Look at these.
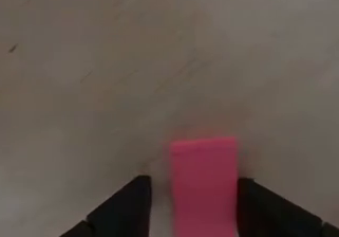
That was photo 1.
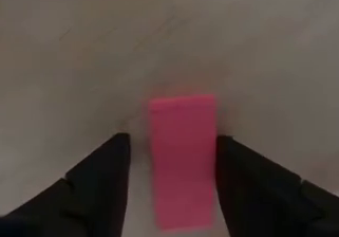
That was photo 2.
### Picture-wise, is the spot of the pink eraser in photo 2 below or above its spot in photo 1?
above

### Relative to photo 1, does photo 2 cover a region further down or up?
down

